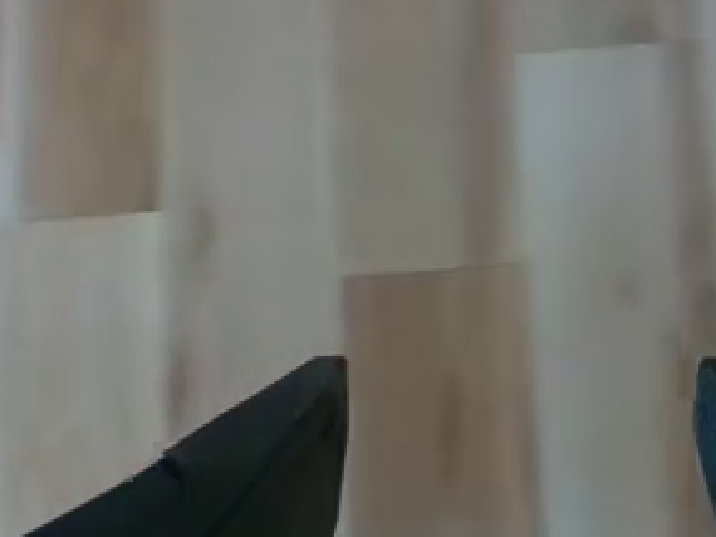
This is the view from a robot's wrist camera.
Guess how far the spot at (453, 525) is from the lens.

roughly 17.6 centimeters

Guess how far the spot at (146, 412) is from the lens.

roughly 19.6 centimeters

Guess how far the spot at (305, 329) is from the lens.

roughly 18.9 centimeters

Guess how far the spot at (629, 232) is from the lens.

roughly 17.3 centimeters

